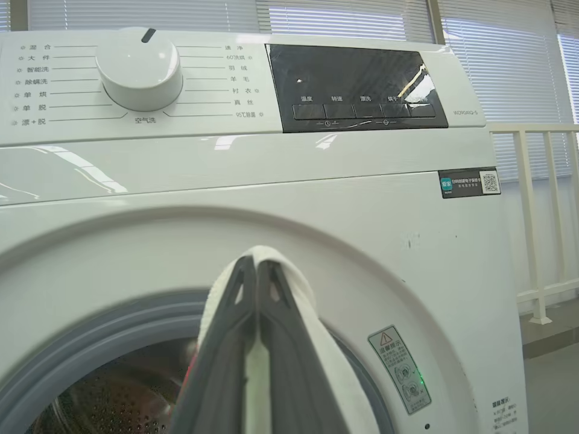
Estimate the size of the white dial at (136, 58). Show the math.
True span ≈ 5.6 cm
Edges: (127, 27), (153, 110)
Apparent span = √((153 - 127)² + (110 - 27)²) = 87 px
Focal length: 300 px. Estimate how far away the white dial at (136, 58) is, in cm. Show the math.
Depth = focal length × true span / apparent span = 300 × 5.6 / 87 = 19.3 cm
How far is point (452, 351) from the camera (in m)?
0.228
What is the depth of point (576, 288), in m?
1.231
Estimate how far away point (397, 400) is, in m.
0.230
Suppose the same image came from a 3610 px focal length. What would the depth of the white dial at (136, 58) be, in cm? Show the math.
Depth = focal length × true span / apparent span = 3610 × 5.6 / 87 = 232.4 cm
